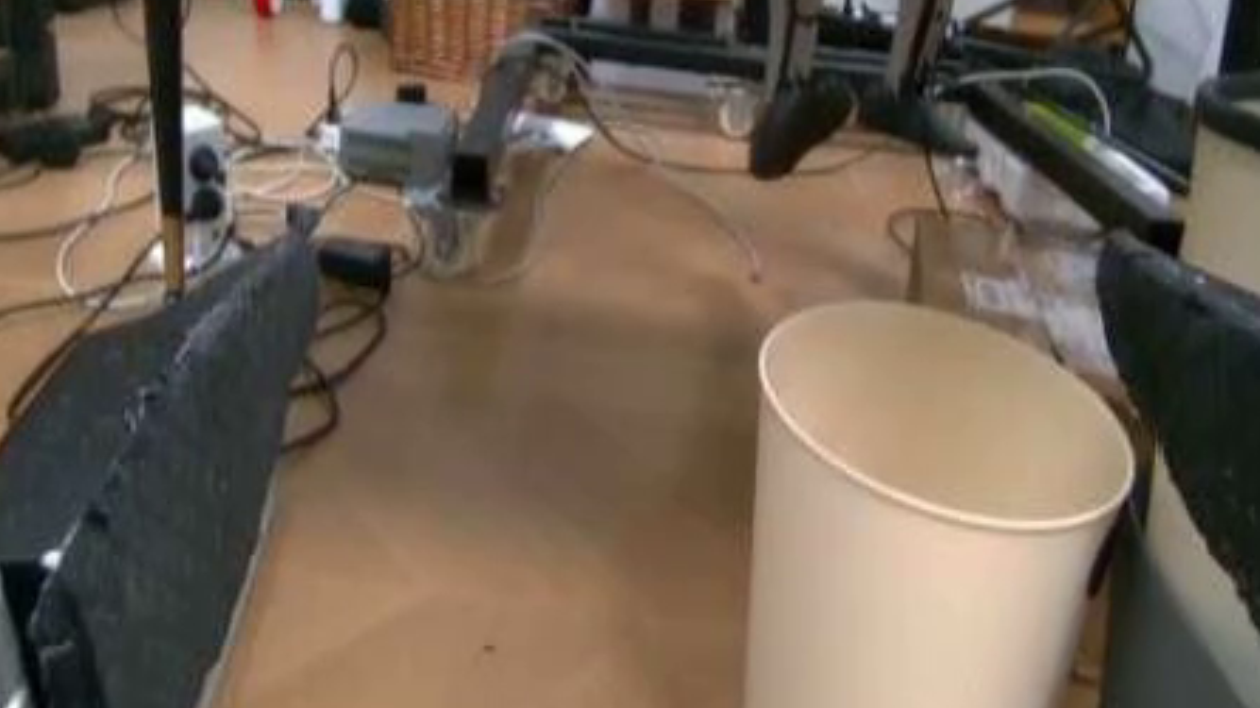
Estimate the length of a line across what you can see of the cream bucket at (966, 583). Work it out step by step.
Actual span ≈ 19.1 cm
Edges: (751, 573), (1085, 590)
Span in pixels = sqrt((1085 - 751)^2 + (590 - 573)^2) = 334 px
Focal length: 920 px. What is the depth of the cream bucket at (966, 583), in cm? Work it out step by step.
Depth = focal length * actual span / span in pixels = 920 * 19.1 / 334 = 52.6 cm
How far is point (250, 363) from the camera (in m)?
0.103
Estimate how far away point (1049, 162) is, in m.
1.528
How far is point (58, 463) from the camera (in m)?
0.079
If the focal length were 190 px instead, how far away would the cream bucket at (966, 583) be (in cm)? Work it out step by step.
Depth = focal length * actual span / span in pixels = 190 * 19.1 / 334 = 10.9 cm
